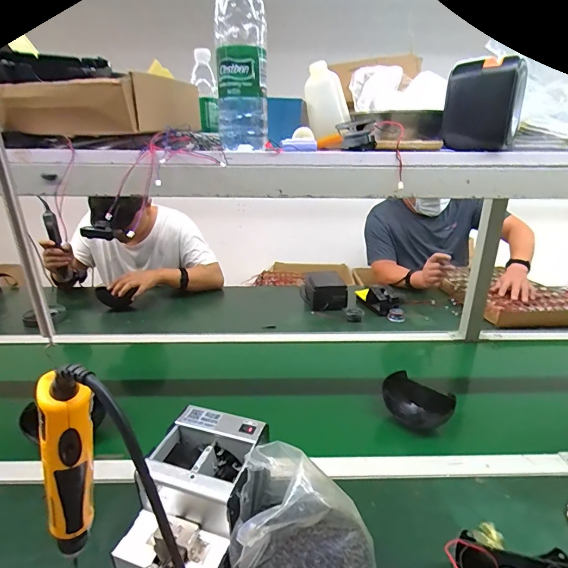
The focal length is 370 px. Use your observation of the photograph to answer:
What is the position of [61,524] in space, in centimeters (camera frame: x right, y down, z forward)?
(-19.0, 20.4, 31.6)

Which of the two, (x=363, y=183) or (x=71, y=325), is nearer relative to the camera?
(x=363, y=183)

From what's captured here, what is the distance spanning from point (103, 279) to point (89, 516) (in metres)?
1.33

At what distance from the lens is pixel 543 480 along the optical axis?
587 mm

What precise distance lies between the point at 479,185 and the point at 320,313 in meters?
0.73

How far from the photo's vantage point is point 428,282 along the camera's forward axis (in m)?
1.22

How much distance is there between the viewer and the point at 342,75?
2.075 feet

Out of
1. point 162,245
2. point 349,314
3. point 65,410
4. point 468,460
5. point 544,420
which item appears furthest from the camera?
point 162,245

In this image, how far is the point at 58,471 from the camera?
277 mm

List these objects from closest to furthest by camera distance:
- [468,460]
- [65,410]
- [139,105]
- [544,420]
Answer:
[65,410], [139,105], [468,460], [544,420]

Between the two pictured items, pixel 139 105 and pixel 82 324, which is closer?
pixel 139 105

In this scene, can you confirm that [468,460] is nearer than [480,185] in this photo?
No

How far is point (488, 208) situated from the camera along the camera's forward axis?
2.944ft

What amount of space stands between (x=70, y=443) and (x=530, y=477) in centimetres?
66.8

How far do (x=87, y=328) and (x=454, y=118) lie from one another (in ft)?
3.83

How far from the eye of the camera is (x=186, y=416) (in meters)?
0.52

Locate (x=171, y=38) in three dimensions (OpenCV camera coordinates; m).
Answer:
(-0.202, -0.439, 0.664)

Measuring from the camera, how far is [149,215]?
49.12 inches

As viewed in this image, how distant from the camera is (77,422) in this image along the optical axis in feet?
0.84

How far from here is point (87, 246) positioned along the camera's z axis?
1350 millimetres

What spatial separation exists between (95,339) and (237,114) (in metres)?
0.86

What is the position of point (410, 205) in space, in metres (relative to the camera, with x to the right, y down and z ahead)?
(0.481, -0.298, 1.410)

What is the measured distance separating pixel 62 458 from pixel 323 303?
96.1cm
